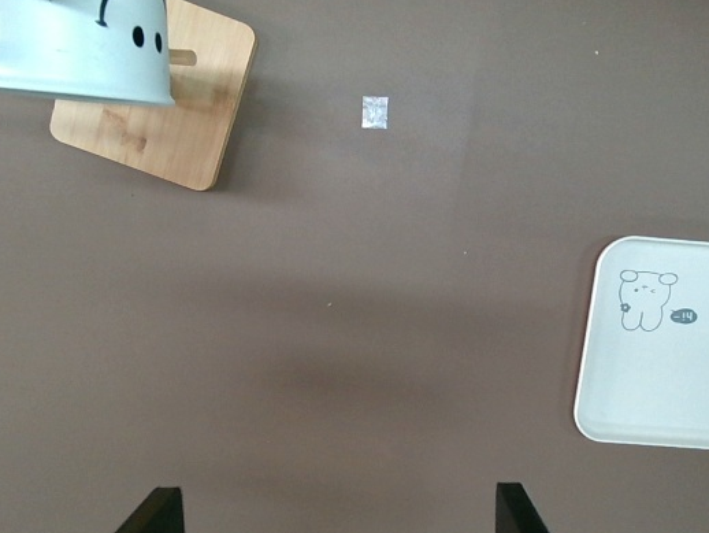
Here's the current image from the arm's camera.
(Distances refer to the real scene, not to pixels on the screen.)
straight-line distance pixel (93, 267) to pixel (241, 2): 12 inches.
pixel (44, 469) z distance from camera: 23 inches.
pixel (241, 2) distance from viewpoint: 20 inches.
